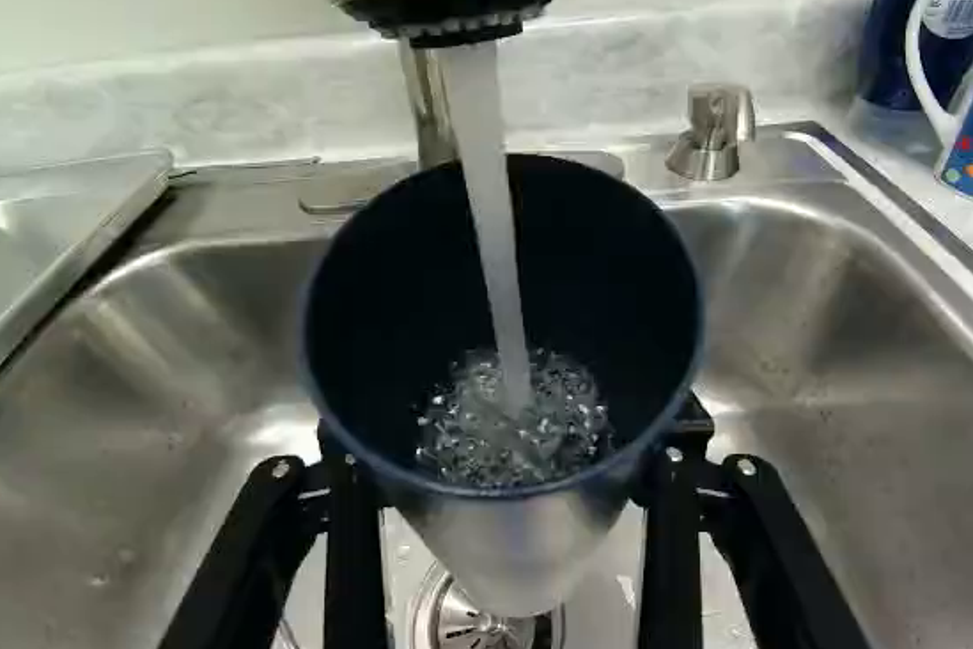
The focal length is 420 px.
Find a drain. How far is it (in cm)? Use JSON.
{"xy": [461, 644], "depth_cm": 29.5}
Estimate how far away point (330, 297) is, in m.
0.107
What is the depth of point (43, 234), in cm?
33.1
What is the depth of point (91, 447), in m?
0.254
